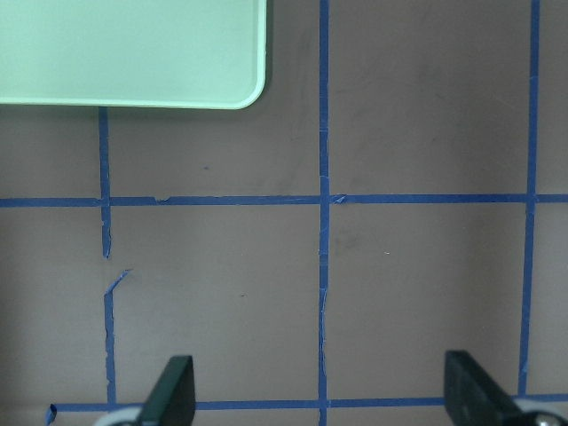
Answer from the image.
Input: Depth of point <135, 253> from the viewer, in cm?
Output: It's roughly 46.1 centimetres from the lens.
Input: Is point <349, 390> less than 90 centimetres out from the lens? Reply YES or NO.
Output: YES.
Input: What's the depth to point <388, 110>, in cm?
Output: About 45.7 centimetres from the camera.
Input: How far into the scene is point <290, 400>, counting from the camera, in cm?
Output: Roughly 47.9 centimetres.
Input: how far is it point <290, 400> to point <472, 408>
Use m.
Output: I get 0.392 metres.
